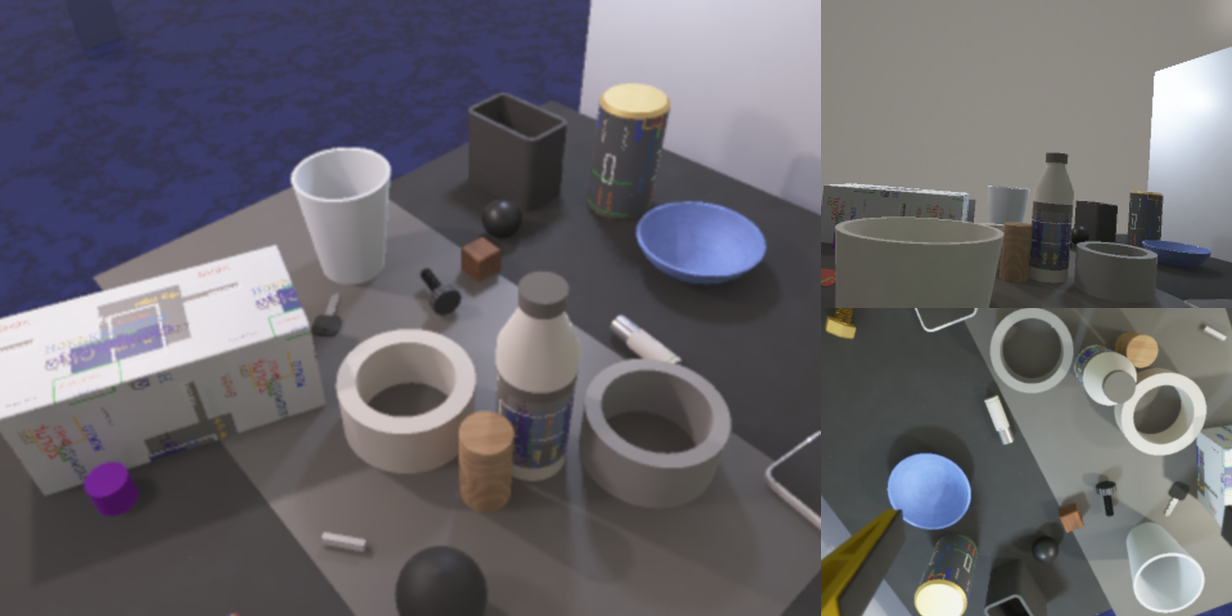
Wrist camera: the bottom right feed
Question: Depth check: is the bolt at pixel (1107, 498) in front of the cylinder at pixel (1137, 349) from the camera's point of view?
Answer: No

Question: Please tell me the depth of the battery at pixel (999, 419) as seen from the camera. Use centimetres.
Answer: 54.8 cm.

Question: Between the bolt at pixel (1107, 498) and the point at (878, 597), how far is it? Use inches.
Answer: Around 18.0 in.

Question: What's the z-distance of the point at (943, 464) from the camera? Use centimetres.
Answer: The depth is 58.3 cm.

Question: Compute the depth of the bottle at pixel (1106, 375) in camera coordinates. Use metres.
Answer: 0.394 m or so.

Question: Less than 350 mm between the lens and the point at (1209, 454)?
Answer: No

